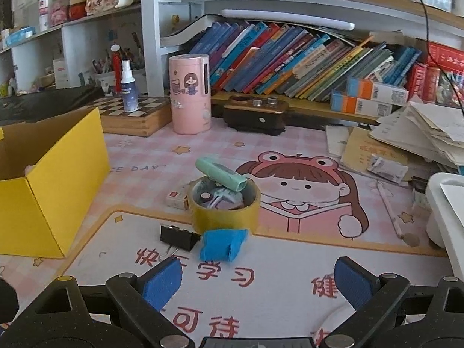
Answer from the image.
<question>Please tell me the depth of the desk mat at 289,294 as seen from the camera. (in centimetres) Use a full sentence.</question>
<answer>The desk mat at 289,294 is at a depth of 26.2 cm.</answer>
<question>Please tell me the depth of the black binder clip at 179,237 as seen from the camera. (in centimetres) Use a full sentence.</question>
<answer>The black binder clip at 179,237 is at a depth of 30.4 cm.</answer>
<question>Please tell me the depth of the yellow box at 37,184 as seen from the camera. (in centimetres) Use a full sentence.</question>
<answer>The yellow box at 37,184 is at a depth of 22.5 cm.</answer>
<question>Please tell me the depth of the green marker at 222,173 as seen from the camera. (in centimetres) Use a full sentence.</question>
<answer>The green marker at 222,173 is at a depth of 33.2 cm.</answer>
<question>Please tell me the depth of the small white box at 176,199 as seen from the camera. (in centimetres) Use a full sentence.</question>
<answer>The small white box at 176,199 is at a depth of 35.8 cm.</answer>
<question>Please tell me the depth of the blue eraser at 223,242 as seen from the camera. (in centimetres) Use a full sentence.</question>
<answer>The blue eraser at 223,242 is at a depth of 28.7 cm.</answer>
